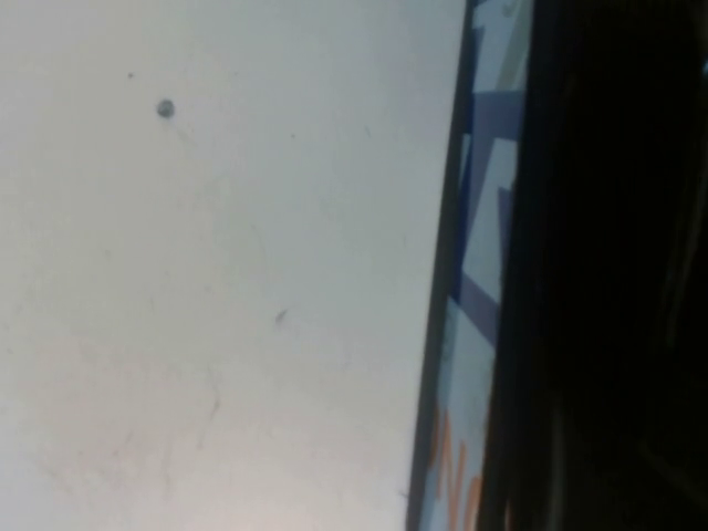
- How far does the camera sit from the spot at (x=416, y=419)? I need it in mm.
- 140 mm.
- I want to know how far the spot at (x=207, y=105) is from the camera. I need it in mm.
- 125 mm.
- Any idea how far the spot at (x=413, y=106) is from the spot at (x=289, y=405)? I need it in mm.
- 65 mm.
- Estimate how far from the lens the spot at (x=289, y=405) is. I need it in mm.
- 138 mm.
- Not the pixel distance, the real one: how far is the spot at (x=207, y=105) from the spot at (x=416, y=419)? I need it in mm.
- 75 mm.
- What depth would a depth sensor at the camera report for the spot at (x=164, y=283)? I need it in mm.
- 131 mm.
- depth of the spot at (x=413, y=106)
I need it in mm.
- 128 mm.
